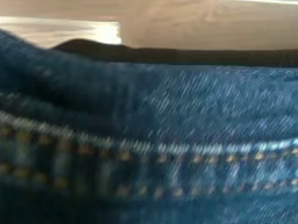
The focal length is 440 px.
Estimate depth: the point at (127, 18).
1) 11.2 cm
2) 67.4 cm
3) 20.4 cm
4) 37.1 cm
3)
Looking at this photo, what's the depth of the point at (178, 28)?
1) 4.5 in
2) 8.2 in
2)
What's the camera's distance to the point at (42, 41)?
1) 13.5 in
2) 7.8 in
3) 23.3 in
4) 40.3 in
2)
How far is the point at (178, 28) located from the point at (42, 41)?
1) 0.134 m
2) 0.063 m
2)
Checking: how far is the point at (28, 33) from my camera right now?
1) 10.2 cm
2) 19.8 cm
2)
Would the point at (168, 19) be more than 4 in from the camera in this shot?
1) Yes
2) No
1)
